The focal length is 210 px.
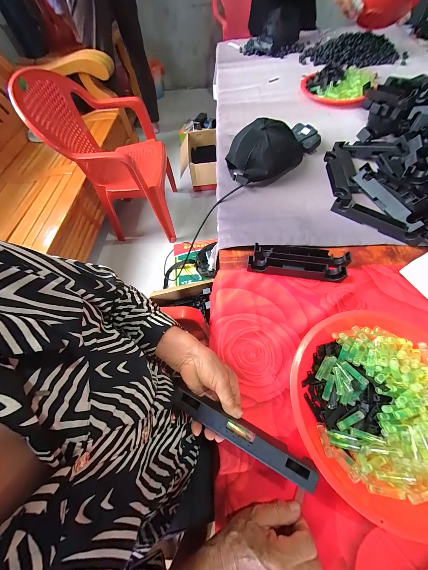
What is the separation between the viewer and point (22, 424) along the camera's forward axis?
129 millimetres

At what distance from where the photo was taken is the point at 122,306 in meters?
0.348

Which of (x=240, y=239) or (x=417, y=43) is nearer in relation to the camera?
(x=240, y=239)

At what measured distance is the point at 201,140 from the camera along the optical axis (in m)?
1.509

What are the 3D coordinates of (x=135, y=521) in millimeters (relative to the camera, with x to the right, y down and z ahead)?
(-75, 226, 200)

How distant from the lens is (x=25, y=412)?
0.431 ft

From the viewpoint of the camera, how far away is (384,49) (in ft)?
2.923

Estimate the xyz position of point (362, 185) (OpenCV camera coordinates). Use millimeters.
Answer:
(381, -256, 537)

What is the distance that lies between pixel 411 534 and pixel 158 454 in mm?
293

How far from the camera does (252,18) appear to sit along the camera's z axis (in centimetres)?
139.9

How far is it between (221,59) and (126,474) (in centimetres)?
157.7

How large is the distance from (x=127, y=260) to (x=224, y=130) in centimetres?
93.5

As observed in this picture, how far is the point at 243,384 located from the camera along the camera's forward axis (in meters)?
0.365

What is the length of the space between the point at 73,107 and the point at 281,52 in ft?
3.583

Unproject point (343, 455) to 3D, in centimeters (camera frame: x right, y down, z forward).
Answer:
(17.7, 23.3, 28.5)

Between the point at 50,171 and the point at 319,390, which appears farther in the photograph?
the point at 50,171

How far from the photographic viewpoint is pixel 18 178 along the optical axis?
1152mm

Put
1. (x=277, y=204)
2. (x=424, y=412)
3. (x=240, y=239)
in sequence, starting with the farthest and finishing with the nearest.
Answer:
(x=277, y=204)
(x=240, y=239)
(x=424, y=412)

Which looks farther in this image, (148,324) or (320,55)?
(320,55)

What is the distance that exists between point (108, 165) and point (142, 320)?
95.5cm

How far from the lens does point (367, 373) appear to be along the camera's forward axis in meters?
0.321

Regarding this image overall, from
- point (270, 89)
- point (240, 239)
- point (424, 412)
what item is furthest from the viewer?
point (270, 89)

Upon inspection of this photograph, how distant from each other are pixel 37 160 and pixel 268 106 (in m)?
1.304
